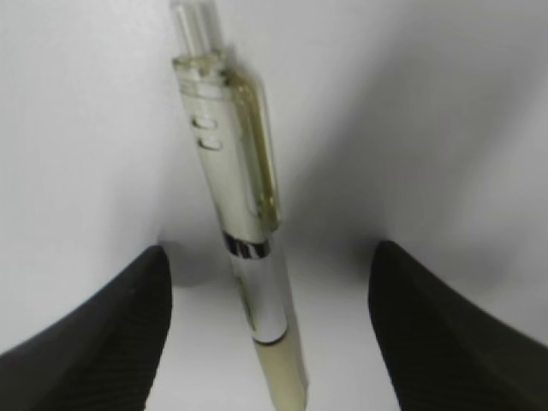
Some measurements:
Seen from the camera, the cream pen near (244,214) lies at a depth of 10.2 cm.
By my estimate, the surface at (343,234) is 11.4 cm from the camera.
Between the cream pen near (244,214) and the surface at (187,340), the distance is 6.0 cm.
Looking at the surface at (384,241) and the surface at (191,127), the camera sits closer to the surface at (191,127).
The estimated distance from the surface at (315,206) to the surface at (343,234) is 1.2 cm.
As the crow flies, the surface at (202,334) to the surface at (191,127) is 7.4 cm.
The surface at (315,206) lies at roughly 10.9 cm from the camera.
In the real scene, the surface at (384,241) and the surface at (275,218) are separated by 3.1 cm, point to point.
